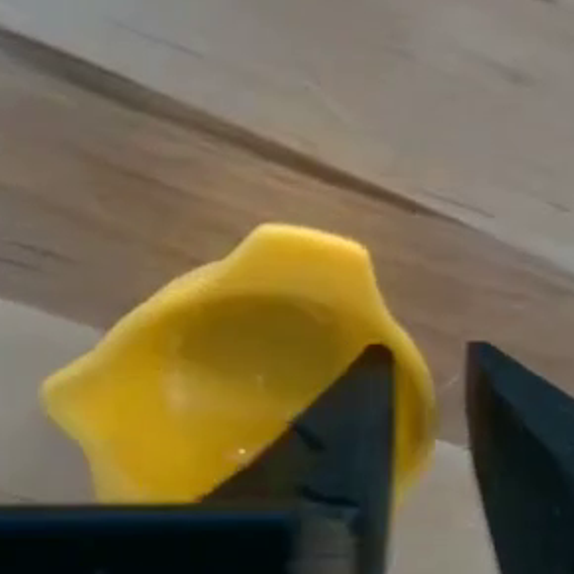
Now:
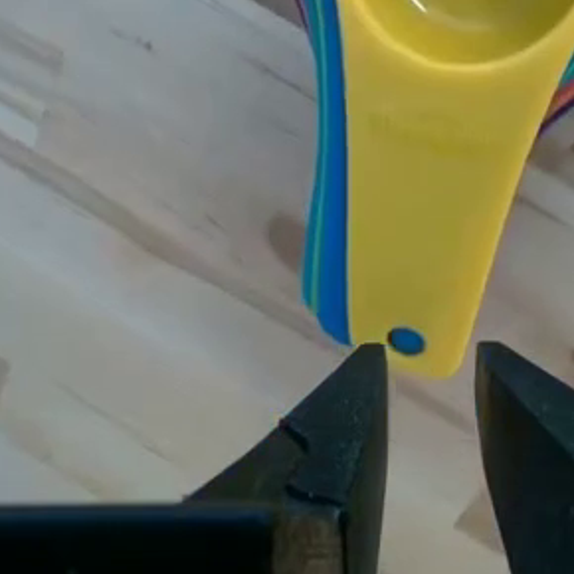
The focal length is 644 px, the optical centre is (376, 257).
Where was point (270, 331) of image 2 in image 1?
out of view
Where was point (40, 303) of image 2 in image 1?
out of view
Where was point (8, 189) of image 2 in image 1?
out of view
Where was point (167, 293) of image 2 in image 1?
out of view
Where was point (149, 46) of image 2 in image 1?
out of view
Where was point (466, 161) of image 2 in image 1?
out of view
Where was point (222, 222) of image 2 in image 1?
out of view
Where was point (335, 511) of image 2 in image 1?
on the gripper
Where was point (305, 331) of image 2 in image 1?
out of view
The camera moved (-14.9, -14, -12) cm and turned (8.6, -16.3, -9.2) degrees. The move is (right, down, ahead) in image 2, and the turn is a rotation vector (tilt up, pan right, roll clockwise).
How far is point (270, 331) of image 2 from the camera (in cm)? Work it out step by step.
In image 1: out of view, so can't triangulate
Estimated depth ≈ 24.4 cm
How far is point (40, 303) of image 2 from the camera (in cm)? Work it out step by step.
In image 1: out of view, so can't triangulate
Estimated depth ≈ 26.5 cm
